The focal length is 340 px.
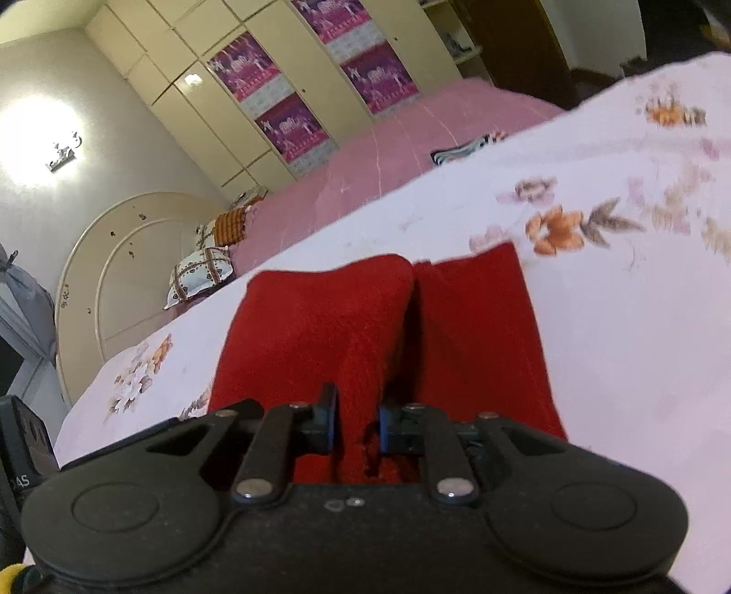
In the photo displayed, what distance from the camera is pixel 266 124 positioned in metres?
2.19

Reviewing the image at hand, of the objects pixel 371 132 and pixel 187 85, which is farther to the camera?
pixel 187 85

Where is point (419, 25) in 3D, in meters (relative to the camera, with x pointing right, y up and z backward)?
(0.413, 1.995, -1.699)

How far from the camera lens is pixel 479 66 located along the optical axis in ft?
7.05

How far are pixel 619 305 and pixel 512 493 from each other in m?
0.18

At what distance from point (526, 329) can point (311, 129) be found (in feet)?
8.26

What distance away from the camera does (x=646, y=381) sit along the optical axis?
5.10 inches

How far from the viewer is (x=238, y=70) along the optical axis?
1.88 meters

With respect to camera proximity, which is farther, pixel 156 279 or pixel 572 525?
pixel 156 279

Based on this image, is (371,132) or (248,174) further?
(248,174)

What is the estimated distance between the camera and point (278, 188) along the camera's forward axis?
2.56 m

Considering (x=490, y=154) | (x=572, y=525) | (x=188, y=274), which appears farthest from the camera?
(x=188, y=274)

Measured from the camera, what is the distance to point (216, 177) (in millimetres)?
2454

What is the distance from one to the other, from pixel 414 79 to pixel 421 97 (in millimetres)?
151

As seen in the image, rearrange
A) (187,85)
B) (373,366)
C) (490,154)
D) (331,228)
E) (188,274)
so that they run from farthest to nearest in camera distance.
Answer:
(187,85), (188,274), (331,228), (490,154), (373,366)

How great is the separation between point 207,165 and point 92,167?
1.08 meters

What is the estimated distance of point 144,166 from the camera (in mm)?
1817

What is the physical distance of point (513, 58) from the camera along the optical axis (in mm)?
2101

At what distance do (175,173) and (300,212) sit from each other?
1.34 metres

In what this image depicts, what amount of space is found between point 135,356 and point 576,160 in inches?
32.77

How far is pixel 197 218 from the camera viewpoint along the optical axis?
209.0 cm

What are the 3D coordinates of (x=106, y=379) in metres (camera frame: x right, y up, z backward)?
(-0.626, -0.161, -0.660)

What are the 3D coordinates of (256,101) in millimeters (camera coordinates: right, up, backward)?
(-752, 1554, -2062)
